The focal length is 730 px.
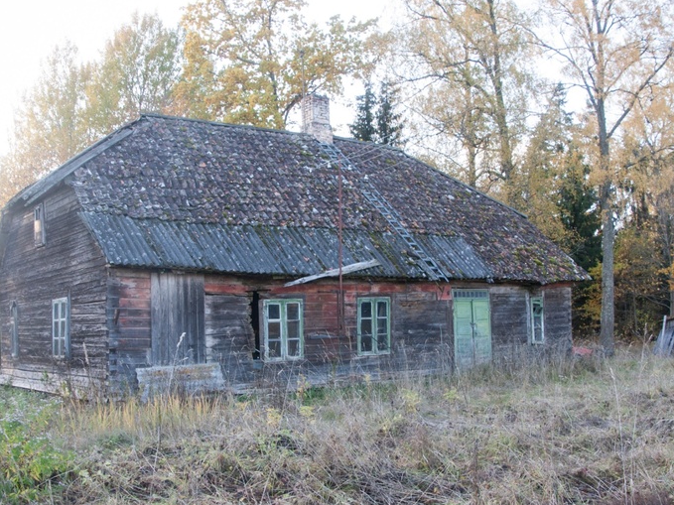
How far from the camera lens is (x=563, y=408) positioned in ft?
30.3

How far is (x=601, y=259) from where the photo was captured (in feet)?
95.6

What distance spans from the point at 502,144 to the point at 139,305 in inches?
627

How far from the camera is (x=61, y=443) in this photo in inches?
285

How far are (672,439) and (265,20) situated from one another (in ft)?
76.7

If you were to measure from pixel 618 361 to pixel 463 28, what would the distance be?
502 inches

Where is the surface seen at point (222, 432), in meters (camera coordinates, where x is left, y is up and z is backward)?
(1.19, -1.88, -7.63)

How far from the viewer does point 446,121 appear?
25140mm

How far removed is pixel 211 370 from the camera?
40.7 feet

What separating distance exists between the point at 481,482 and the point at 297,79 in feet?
73.1

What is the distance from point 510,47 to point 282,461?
68.4ft

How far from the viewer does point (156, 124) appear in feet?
52.8

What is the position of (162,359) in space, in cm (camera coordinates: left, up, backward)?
(298, -183, -1246)

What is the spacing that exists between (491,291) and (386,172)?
418 cm

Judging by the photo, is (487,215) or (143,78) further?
(143,78)

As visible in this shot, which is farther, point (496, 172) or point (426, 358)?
point (496, 172)

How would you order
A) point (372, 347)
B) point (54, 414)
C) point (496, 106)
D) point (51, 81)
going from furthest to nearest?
point (51, 81), point (496, 106), point (372, 347), point (54, 414)

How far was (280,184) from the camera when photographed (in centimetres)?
1588

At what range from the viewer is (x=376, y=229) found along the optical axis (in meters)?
15.9

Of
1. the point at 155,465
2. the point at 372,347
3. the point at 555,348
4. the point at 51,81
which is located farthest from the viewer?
the point at 51,81

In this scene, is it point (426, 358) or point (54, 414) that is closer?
point (54, 414)

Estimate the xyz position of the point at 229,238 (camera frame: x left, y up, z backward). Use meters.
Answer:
(1.98, 0.26, -13.56)

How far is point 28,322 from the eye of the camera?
16.0 metres
